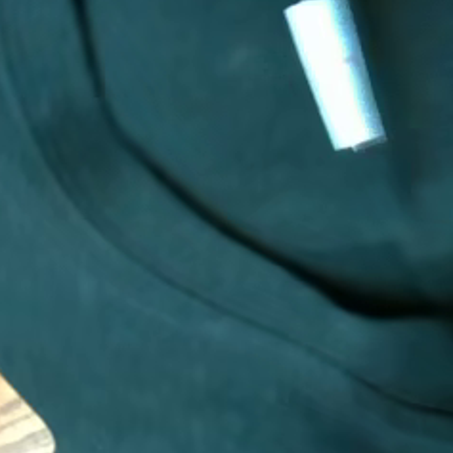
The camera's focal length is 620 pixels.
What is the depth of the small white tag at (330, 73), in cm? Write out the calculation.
Physical span: about 1.3 cm
Edges: (308, 81), (364, 63)
Span in the image = sqrt((364 - 308)^2 + (81 - 63)^2) = 59 px
Distance from the camera = focal length * physical span / span in the image = 620 * 1.3 / 59 = 13.7 cm
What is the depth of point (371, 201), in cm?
14.0
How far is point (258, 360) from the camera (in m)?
0.168
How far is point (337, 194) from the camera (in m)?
0.144
